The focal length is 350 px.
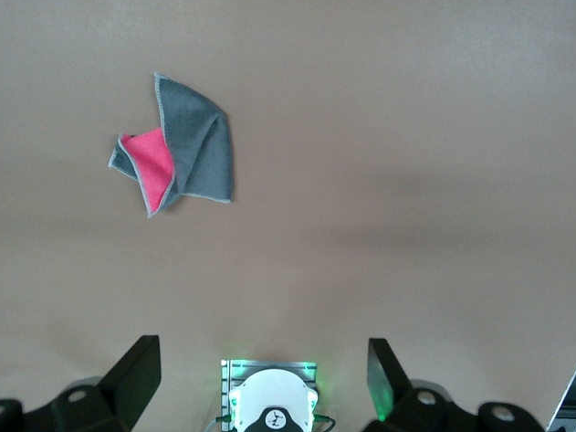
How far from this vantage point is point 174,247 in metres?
0.621

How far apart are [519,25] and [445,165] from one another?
0.224 meters

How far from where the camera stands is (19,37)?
0.498 m

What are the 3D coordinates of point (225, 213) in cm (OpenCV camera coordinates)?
(-10.7, -0.5, 60.2)

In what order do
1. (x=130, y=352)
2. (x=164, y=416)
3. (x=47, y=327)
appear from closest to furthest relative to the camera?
1. (x=130, y=352)
2. (x=47, y=327)
3. (x=164, y=416)

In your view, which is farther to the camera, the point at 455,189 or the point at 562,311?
the point at 562,311

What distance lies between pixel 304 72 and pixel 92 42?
0.307 m

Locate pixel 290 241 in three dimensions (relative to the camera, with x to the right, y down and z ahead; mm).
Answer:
(5, 45, 623)

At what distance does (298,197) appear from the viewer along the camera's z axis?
596 millimetres

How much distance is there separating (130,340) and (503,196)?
73.7 cm

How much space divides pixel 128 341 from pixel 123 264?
169mm

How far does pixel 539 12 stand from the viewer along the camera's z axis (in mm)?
506

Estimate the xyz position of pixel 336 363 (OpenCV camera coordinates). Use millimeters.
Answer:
(100, 303, 724)

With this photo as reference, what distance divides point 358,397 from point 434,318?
24.6cm

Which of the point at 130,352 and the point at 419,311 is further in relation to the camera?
the point at 419,311

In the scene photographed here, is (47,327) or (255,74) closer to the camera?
(255,74)

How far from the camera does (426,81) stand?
0.536m

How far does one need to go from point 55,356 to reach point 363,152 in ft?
2.316

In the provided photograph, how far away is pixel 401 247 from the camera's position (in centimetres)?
63.4

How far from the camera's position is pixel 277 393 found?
2.242 ft

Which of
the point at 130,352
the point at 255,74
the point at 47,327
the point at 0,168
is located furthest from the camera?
the point at 47,327

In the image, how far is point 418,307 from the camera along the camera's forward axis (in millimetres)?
682

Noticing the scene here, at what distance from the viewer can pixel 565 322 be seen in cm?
70.8
